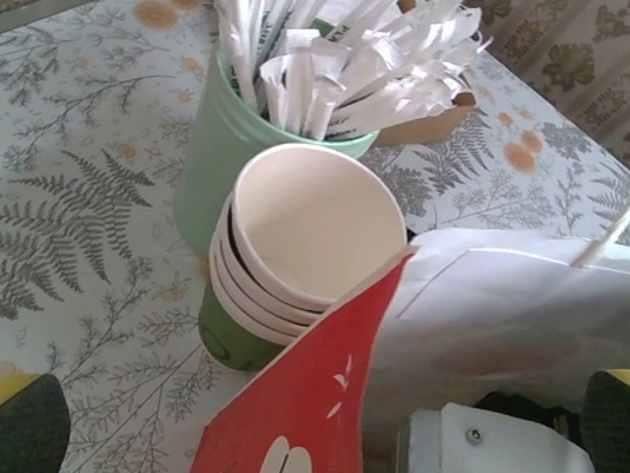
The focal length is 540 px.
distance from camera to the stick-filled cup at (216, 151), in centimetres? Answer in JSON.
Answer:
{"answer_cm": 31.2}
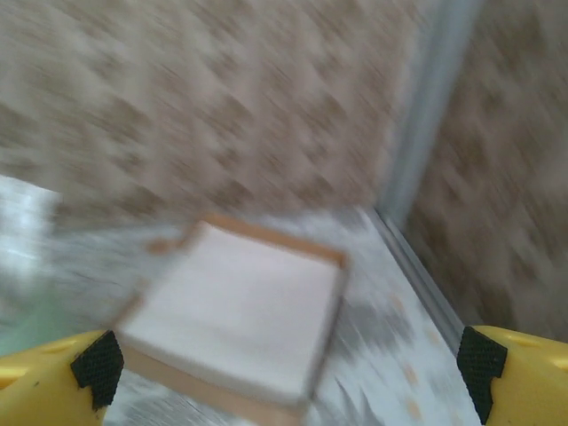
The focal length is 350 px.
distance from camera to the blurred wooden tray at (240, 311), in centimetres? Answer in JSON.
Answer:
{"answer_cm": 37.9}
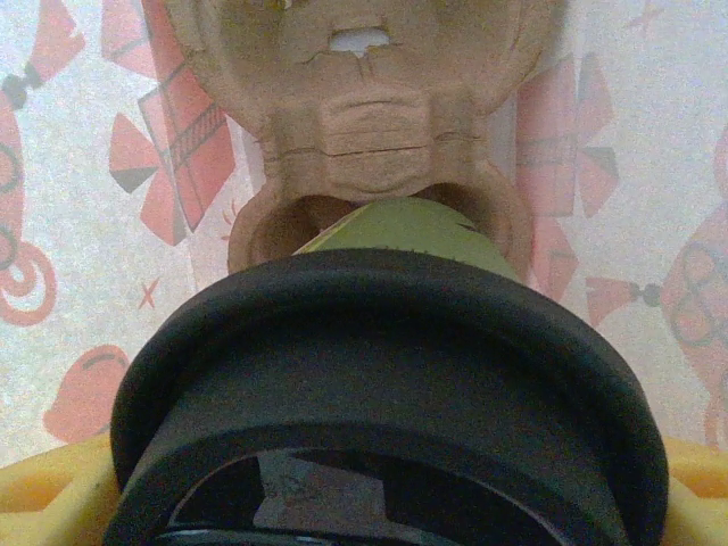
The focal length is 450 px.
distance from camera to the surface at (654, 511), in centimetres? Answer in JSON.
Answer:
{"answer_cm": 6.6}
